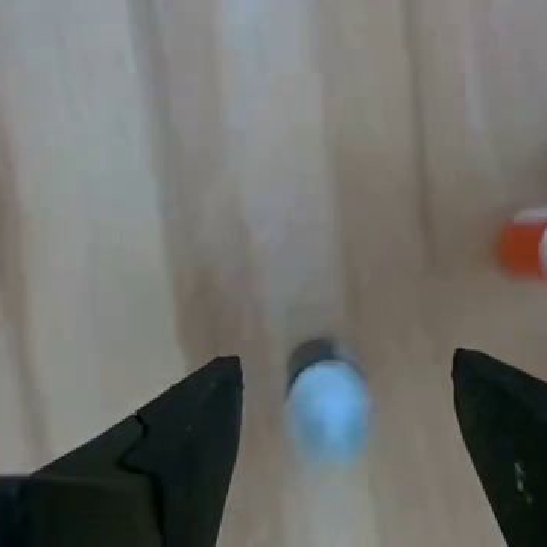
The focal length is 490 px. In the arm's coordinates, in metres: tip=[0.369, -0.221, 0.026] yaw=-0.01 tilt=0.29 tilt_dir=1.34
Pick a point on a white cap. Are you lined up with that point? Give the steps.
White cap: pixel (327, 398)
Spot straight below the gripper: (344, 364)
Gap right in the image: about -0.006 m
Gap up in the image: about -0.004 m
Image right, in the arm's axes = (cos(yaw), sin(yaw)) = (cos(-0.01), sin(-0.01)) = (1.000, -0.010)
Image up, in the arm's axes = (-sin(yaw), cos(yaw)) = (0.010, 1.000)
Move = gap right * image right + gap up * image up = -0.006 * (1.000, -0.010) + (-0.004) * (0.010, 1.000) = (-0.006, -0.004) m
Goal = tip + move = (0.369, -0.221) + (-0.006, -0.004) = (0.363, -0.225) m
Length of the move = sqrt((-0.006)^2 + (-0.004)^2) = 0.007 m
Lined up (within 0.02 m)? 0.007 < 0.02, so yes
